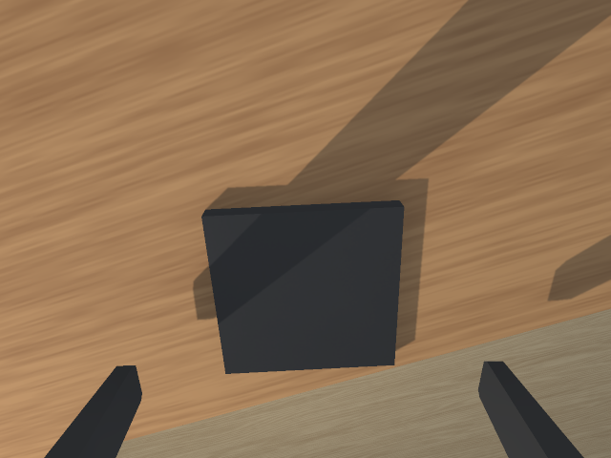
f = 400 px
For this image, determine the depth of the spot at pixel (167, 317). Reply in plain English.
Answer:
Looking through the camera, the spot at pixel (167, 317) is about 5.1 in away.
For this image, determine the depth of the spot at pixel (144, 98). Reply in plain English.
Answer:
Looking through the camera, the spot at pixel (144, 98) is about 4.0 in away.
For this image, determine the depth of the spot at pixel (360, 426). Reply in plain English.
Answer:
Looking through the camera, the spot at pixel (360, 426) is about 54.4 in away.
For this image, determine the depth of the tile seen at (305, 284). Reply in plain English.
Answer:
Looking through the camera, the tile seen at (305, 284) is about 4.7 in away.
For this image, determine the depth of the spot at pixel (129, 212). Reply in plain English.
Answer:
Looking through the camera, the spot at pixel (129, 212) is about 4.5 in away.
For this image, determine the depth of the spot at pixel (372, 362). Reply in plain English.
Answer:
Looking through the camera, the spot at pixel (372, 362) is about 5.2 in away.
